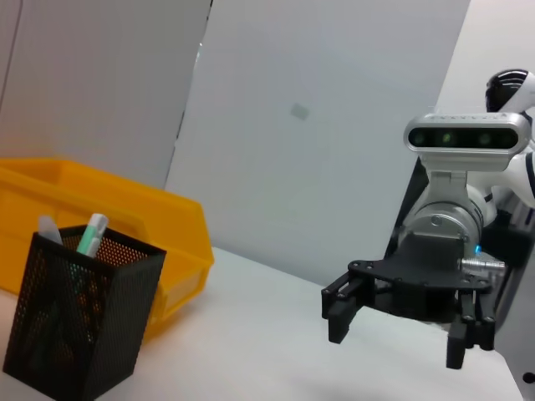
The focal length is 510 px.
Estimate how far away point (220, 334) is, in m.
0.54
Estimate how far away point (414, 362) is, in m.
0.62
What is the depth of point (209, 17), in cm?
86.4
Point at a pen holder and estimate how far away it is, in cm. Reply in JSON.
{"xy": [76, 321], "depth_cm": 35.5}
